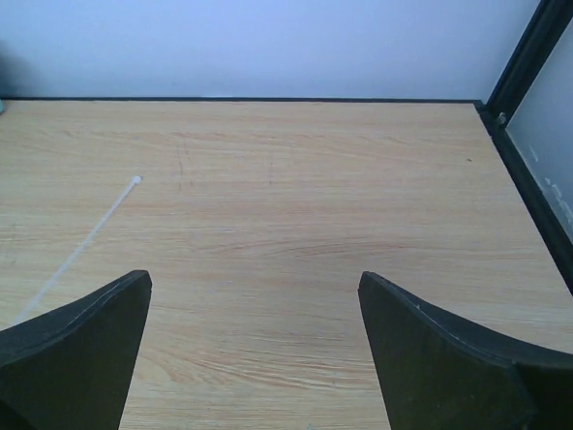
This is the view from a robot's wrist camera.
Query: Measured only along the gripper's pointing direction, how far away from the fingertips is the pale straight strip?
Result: About 0.234 m, forward only.
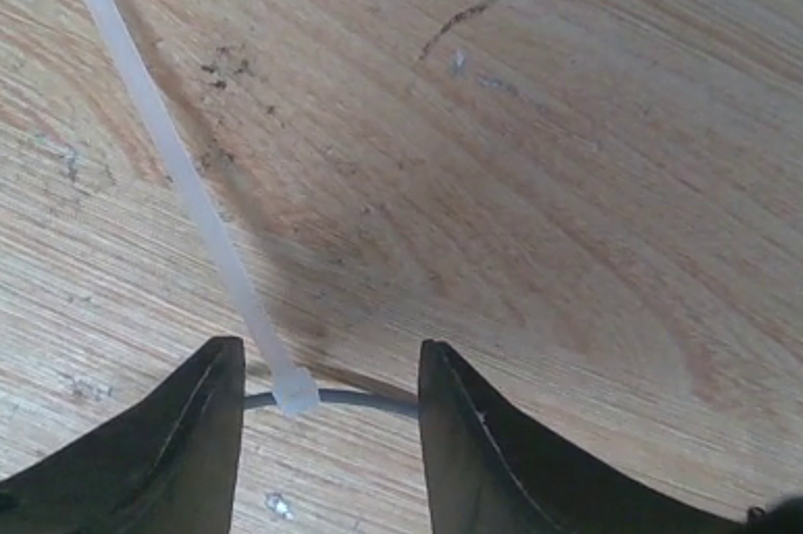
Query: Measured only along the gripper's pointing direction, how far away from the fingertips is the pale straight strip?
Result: About 0.006 m, forward only.
